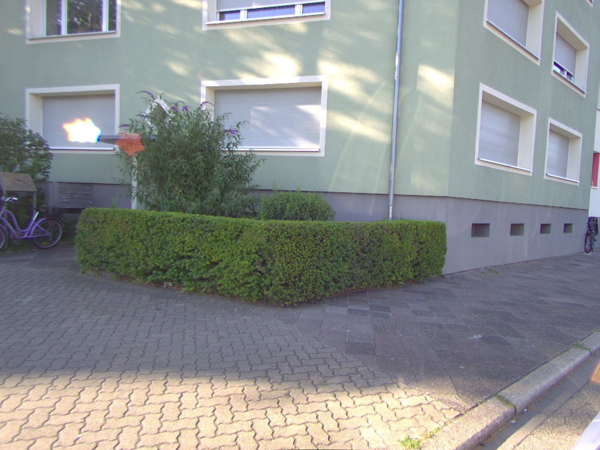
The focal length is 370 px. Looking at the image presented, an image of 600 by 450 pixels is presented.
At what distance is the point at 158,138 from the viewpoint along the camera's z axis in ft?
20.1

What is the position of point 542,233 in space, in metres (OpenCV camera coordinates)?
(7.14, 0.25, 10.64)

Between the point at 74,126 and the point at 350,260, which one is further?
the point at 74,126

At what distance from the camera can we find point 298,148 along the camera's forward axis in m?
8.36

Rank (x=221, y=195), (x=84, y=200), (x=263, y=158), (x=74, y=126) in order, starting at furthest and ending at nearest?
(x=74, y=126)
(x=84, y=200)
(x=263, y=158)
(x=221, y=195)

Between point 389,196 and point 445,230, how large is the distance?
1.31 m

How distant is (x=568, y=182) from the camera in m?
11.5

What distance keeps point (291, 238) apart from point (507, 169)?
22.0 feet

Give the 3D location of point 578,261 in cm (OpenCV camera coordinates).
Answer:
(809, 103, 1045)

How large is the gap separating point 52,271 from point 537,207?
1155 cm

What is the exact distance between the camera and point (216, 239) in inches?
198

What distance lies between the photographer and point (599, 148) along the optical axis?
47.4 feet

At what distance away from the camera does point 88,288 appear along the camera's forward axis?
5301 mm

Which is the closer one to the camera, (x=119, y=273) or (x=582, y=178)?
(x=119, y=273)

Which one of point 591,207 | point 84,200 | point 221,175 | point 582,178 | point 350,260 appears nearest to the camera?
point 350,260

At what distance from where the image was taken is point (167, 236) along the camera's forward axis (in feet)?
17.3

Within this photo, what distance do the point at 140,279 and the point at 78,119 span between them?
743 centimetres

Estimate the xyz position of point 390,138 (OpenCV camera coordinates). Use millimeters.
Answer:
(1915, -1752, 7750)

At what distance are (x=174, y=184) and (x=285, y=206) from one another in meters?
1.93

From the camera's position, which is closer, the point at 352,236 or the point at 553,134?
the point at 352,236

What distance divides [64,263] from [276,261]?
4.32 m

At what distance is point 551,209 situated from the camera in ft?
35.9

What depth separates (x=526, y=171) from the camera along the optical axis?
9.59 meters
